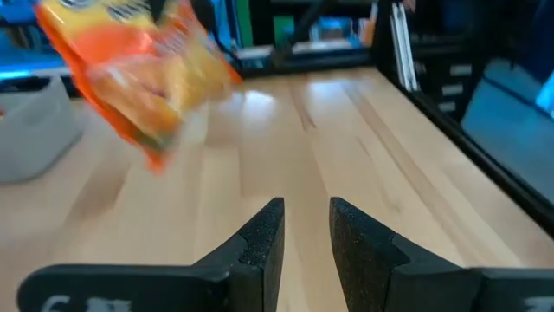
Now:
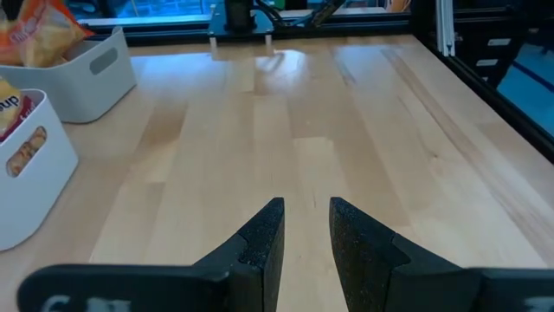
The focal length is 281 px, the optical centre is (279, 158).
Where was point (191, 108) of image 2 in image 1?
[134, 167]
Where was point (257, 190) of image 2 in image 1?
hidden
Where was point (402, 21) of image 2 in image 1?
[364, 53]
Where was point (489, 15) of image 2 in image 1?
[449, 44]
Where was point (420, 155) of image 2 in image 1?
[380, 210]
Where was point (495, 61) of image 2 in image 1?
[460, 87]
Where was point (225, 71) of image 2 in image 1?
hidden
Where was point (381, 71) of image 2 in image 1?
[342, 110]
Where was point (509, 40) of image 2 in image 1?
[470, 67]
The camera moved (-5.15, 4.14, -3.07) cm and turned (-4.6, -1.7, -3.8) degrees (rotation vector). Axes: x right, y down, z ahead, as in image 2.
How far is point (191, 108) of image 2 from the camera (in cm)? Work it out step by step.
In image 1: (134, 167)
Lens distortion: small
With the camera's turn undone = (134, 167) rotated by (4.6, 1.7, 3.8) degrees = (145, 135)
Shift in x = 145 - 191 = -46 px
Pixels from centre = 145 - 279 = -134 px
Depth = (focal length * move right - pixels from centre * move ahead) / shift = (281 * (-5.15) - (-134) * (-3.07)) / (-46) = (-1447.15 - 411.38) / (-46) = -1858.53 / (-46) = 40.4 cm
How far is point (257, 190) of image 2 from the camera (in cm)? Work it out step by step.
In image 1: hidden, so can't triangulate
Depth by eye ≈ 28.9 cm
